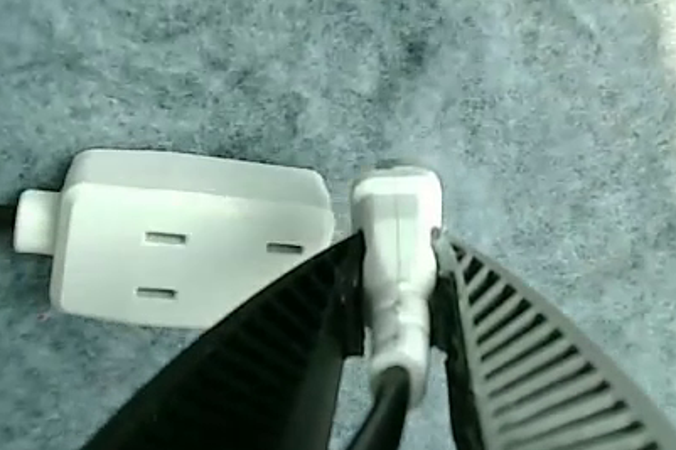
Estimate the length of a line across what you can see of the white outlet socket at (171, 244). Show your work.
Physical span ≈ 3.5 cm
Endpoints: (163, 325), (182, 154)
Apparent span = √((182 − 163)² + (325 − 154)²) = 172 px
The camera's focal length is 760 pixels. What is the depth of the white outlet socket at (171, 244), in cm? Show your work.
Distance = focal length × physical span / apparent span = 760 × 3.5 / 172 = 15.5 cm
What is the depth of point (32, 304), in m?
0.15
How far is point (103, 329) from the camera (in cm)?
16.1
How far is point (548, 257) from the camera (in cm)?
19.9
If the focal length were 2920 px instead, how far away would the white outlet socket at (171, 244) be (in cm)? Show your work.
Distance = focal length × physical span / apparent span = 2920 × 3.5 / 172 = 59.4 cm
